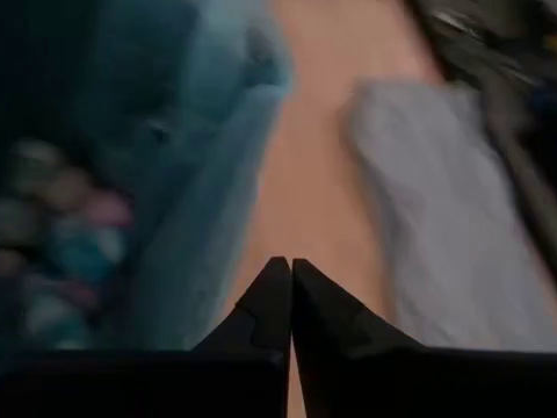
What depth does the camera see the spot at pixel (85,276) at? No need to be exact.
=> About 28 cm.
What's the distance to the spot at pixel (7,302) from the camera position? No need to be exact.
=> I'd say 27 cm.
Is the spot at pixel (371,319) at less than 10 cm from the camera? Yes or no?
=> yes
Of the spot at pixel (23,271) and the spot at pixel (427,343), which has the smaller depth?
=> It's the spot at pixel (23,271).
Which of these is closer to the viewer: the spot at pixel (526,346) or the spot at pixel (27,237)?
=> The spot at pixel (27,237) is nearer the lens.
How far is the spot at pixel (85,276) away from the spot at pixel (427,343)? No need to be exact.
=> Approximately 37 cm.
